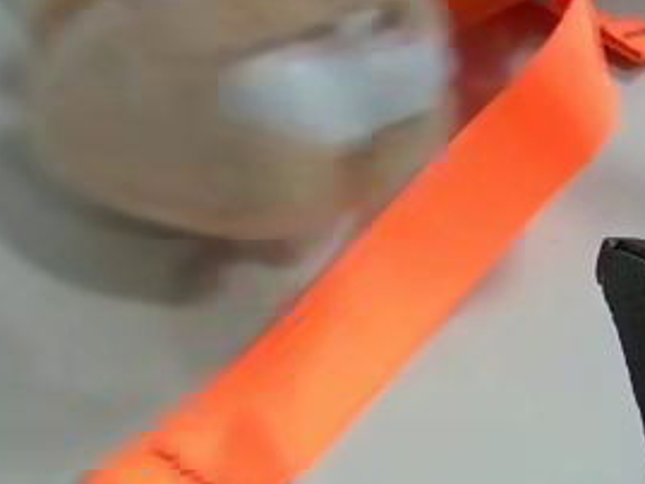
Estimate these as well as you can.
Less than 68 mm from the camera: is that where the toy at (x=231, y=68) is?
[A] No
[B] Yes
A
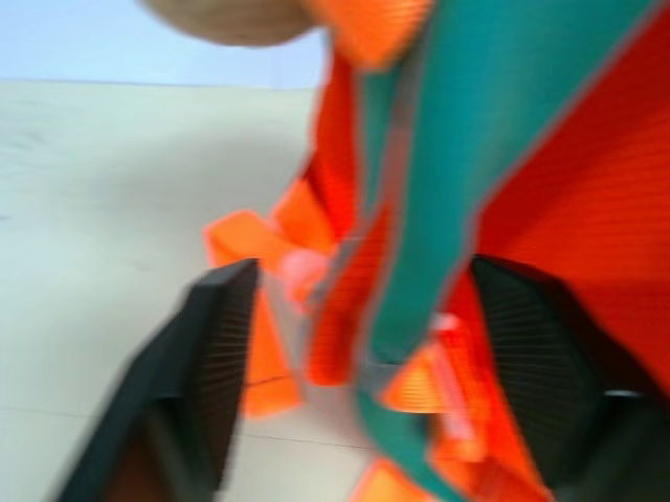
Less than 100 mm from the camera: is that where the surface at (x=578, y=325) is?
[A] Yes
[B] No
A
